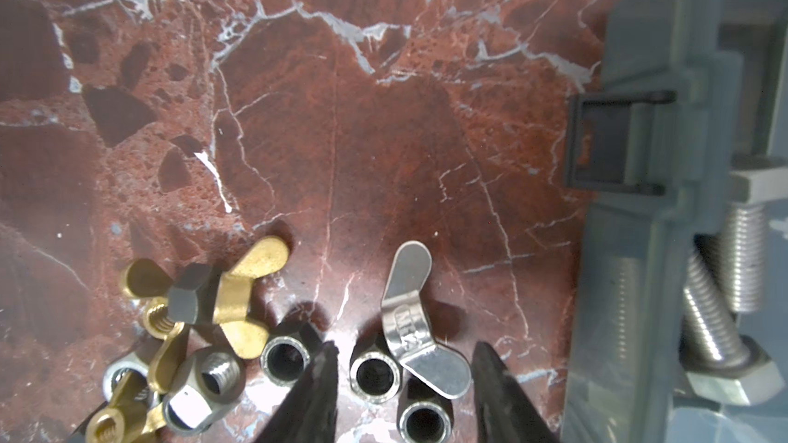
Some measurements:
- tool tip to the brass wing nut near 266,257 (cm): 6.7
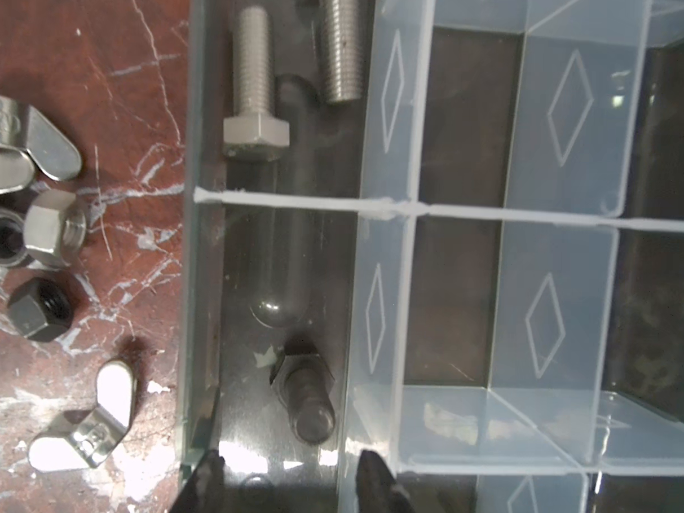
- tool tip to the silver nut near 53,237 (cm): 10.8
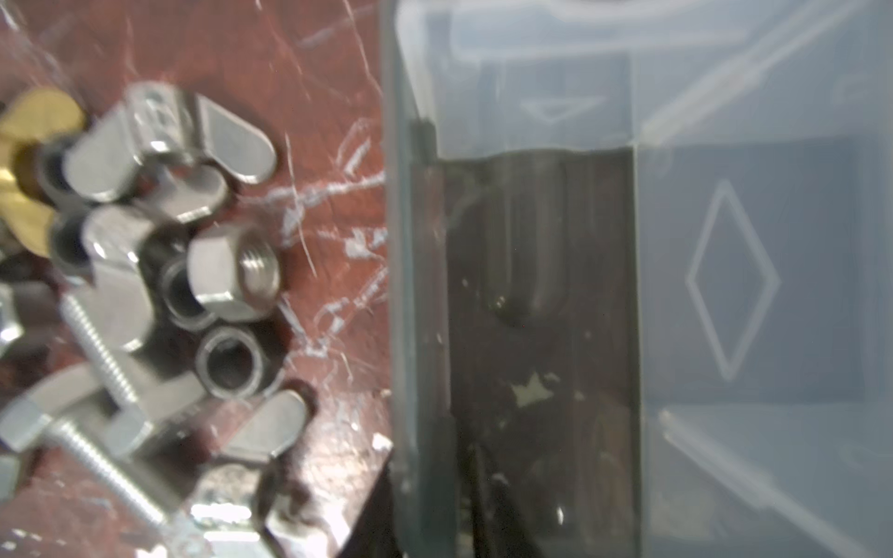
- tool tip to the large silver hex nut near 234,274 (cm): 7.6
